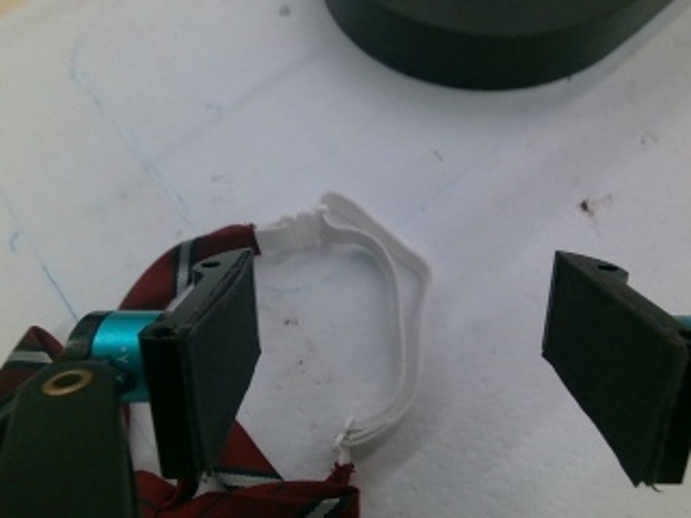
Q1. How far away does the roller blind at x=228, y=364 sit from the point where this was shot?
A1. No roller blind in view, so I can't say.

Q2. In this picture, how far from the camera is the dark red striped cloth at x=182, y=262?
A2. Maybe 16.7cm.

